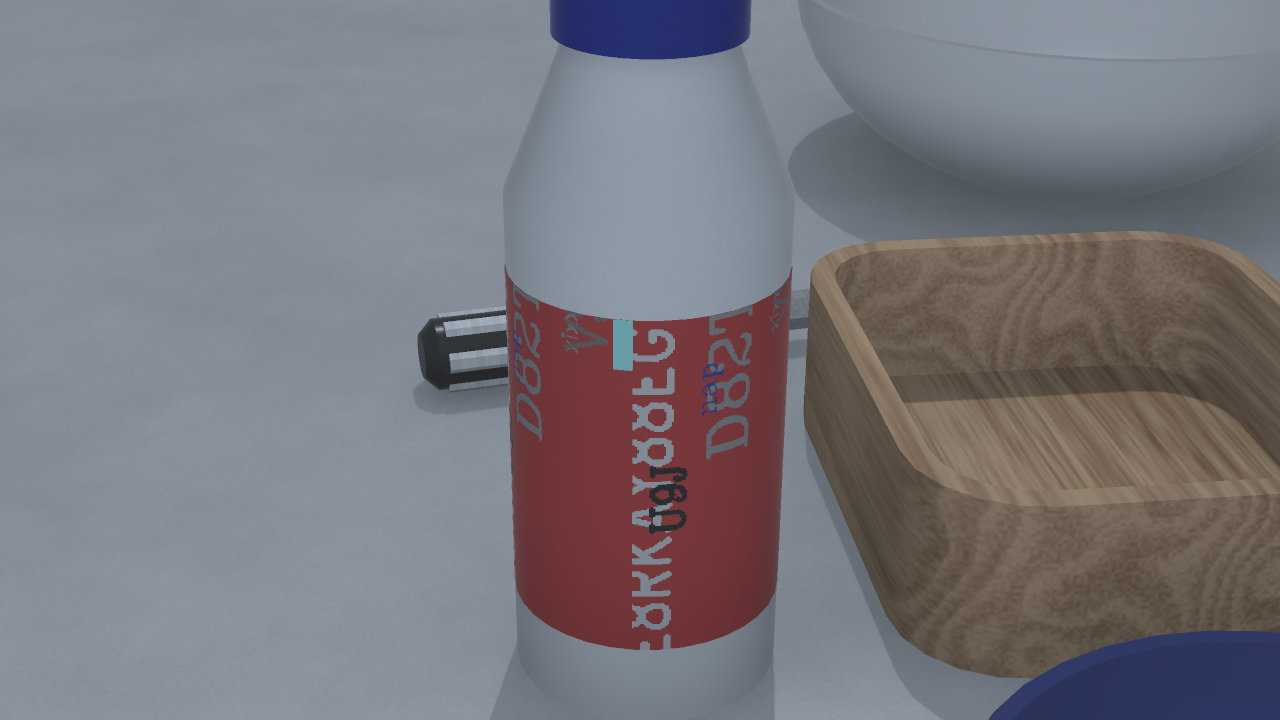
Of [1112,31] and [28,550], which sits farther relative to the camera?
[1112,31]

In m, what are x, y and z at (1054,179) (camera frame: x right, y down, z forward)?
(0.116, -0.050, 0.478)

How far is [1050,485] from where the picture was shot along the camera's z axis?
1.150ft

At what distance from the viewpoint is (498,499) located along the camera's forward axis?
1.149 ft

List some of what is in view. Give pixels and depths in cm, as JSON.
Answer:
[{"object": "bottle", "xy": [647, 362], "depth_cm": 25.6}]

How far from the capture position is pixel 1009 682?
29.6 centimetres

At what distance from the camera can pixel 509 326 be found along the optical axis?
271 mm

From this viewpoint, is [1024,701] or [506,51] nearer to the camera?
[1024,701]

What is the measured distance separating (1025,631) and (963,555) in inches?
0.69

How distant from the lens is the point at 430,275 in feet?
1.488

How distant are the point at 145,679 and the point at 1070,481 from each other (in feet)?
0.608

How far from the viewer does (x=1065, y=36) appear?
1.923ft

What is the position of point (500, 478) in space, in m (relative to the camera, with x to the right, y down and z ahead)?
(-0.029, 0.025, 0.358)

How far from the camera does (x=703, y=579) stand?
27.5 centimetres

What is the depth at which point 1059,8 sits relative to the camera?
58.8cm

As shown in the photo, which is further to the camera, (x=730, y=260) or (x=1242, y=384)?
(x=1242, y=384)

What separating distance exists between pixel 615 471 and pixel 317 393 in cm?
14.6

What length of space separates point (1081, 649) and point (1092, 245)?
0.397ft
